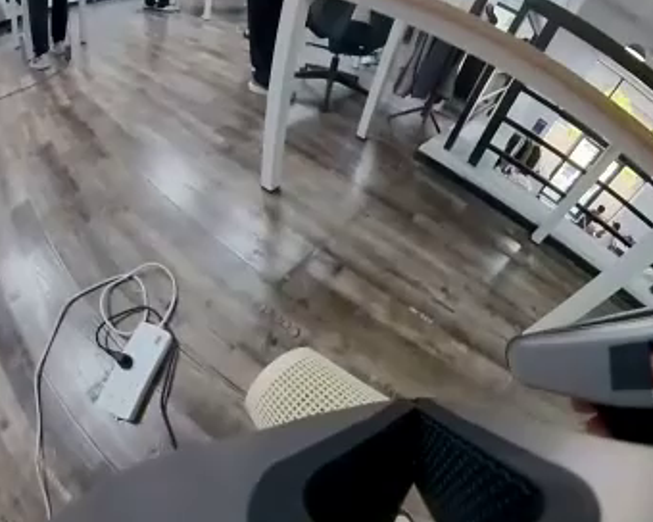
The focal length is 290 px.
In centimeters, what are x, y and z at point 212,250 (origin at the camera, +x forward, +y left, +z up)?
(89.6, 34.9, 3.1)

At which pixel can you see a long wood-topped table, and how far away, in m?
(433, 16), 0.446 m

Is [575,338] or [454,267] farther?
[454,267]

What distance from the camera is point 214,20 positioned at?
266.8 centimetres

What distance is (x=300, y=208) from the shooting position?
107.3 cm

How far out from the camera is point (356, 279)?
3.007 ft

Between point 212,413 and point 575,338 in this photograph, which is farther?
point 212,413

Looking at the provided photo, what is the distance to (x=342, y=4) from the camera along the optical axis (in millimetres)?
1187

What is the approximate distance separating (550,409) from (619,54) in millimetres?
1485

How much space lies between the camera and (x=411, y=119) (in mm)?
1836

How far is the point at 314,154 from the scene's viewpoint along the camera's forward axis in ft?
4.293

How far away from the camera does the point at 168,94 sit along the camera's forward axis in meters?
1.445

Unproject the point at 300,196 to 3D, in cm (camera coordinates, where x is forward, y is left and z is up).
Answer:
(111.3, 10.3, 24.4)

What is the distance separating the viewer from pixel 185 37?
214.0cm

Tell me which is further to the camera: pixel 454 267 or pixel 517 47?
pixel 454 267

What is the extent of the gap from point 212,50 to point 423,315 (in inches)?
96.68

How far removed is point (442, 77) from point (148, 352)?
1843mm

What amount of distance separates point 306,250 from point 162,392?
56.6cm
